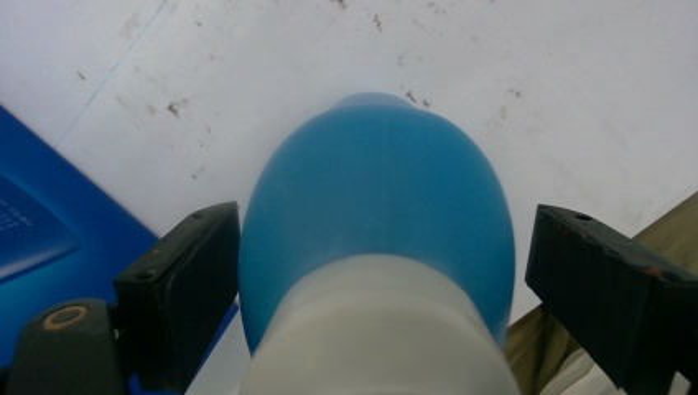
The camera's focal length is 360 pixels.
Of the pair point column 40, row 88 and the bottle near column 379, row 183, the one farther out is point column 40, row 88.
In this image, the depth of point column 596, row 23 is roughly twenty centimetres.
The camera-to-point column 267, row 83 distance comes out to twenty centimetres.
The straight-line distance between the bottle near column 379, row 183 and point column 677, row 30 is twenty-five centimetres.
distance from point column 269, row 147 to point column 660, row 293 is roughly nineteen centimetres
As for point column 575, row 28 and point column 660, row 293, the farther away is point column 575, row 28.
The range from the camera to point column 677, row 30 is twenty centimetres.
